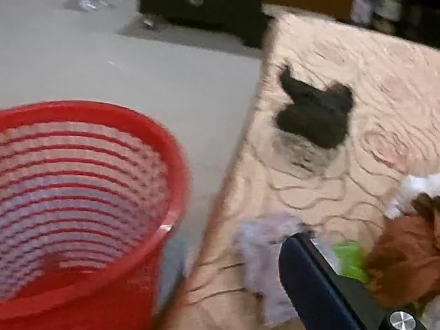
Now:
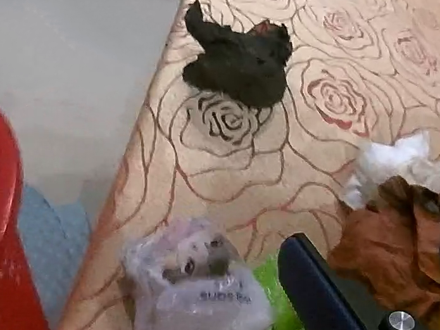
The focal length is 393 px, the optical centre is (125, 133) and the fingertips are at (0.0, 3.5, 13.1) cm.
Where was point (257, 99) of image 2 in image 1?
[327, 141]
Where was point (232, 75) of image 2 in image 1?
[311, 121]
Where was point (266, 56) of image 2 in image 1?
[337, 108]
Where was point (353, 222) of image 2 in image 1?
[392, 221]
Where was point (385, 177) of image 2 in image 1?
[416, 195]
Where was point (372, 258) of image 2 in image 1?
[404, 240]
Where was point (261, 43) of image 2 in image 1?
[333, 98]
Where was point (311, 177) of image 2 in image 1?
[364, 198]
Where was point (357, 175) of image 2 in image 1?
[397, 198]
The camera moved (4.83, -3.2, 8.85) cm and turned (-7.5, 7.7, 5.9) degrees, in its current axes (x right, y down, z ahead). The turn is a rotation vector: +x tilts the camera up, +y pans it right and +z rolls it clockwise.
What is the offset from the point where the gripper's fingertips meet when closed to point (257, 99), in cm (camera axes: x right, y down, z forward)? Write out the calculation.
Same point in image 1: (327, 141)
Lens distortion: large, but it has little effect on this depth
Without the rotation = (327, 141) rotated by (7.5, -7.7, -5.9) degrees = (263, 73)
Disparity in y = 73 − 99 = -26 px
Pixels from centre = 73 − 133 = -60 px
Depth = (focal length × move down − pixels from centre × move ahead) ÷ disparity = (393 × (-3.2) − (-60) × 8.85) ÷ (-26) = (-1257.6 − (-531)) ÷ (-26) = -726.6 ÷ (-26) = 27.9 cm
Right of the camera ≈ 9.9 cm
Down from the camera ≈ -2.6 cm
From the fingertips = (right, down, depth) − fingertips = (9.9, -2.6, 27.9) − (0.0, 3.5, 13.1) = (9.9, -6.1, 14.8) cm
If I closed now, would that point be between the fingertips? no
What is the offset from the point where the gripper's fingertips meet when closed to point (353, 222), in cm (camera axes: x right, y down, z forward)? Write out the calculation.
Same point in image 1: (392, 221)
Lens distortion: large, but it has little effect on this depth
Without the rotation = (392, 221) rotated by (7.5, -7.7, -5.9) degrees = (322, 141)
Disparity in y = 141 − 222 = -81 px
Pixels from centre = 141 − 133 = 8 px
Depth = (focal length × move down − pixels from centre × move ahead) ÷ disparity = (393 × (-3.2) − 8 × 8.85) ÷ (-81) = (-1257.6 − 70.8) ÷ (-81) = -1328.4 ÷ (-81) = 16.4 cm
Right of the camera ≈ 11.1 cm
Down from the camera ≈ 4.3 cm
From the fingertips = (right, down, depth) − fingertips = (11.1, 4.3, 16.4) − (0.0, 3.5, 13.1) = (11.1, 0.8, 3.3) cm
If I closed now, would that point be between the fingertips? no
